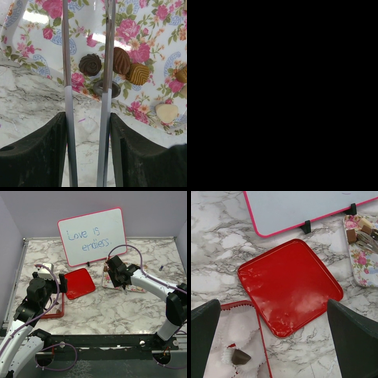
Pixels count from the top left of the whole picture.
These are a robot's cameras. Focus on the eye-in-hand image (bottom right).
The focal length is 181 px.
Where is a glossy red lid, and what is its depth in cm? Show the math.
Position in the image: (288, 286)
Edge pixels: (264, 253), (310, 321)
Span in pixels = √((310 − 264)² + (321 − 253)²) = 82 px
Real span ≈ 18.7 cm
Distance from the camera = focal length × real span ÷ span in pixels = 181 × 18.7 ÷ 82 = 41.3 cm
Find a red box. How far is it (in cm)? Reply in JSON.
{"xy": [241, 328], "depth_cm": 34.0}
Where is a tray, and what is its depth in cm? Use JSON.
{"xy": [369, 268], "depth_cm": 44.7}
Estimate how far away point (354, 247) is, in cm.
46.7
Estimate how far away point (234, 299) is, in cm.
38.0
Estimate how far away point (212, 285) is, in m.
0.39
